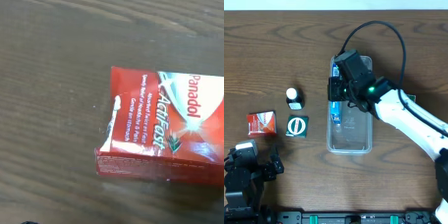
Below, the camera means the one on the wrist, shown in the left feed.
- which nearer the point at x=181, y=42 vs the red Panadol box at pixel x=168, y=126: the red Panadol box at pixel x=168, y=126
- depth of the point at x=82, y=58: 11 inches
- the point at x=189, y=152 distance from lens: 7 inches
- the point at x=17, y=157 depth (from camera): 9 inches
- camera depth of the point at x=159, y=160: 7 inches
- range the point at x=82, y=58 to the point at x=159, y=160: 5 inches
